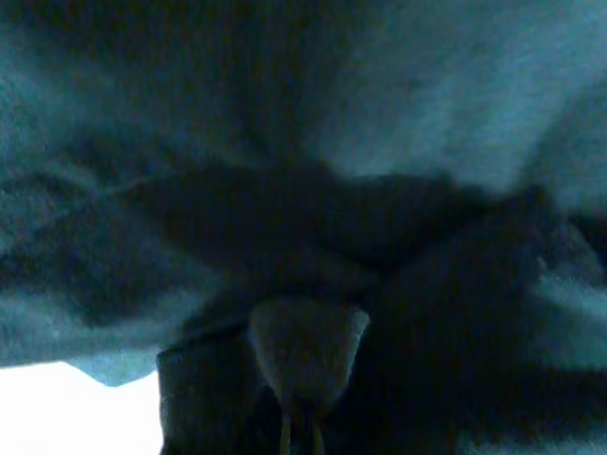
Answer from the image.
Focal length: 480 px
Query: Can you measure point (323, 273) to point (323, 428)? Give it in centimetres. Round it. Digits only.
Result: 5
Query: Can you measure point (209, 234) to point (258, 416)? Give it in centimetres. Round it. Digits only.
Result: 6
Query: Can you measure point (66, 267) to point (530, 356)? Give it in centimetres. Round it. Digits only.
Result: 13
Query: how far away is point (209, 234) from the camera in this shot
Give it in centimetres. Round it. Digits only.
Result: 12
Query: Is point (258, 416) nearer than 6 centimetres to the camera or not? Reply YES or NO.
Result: NO
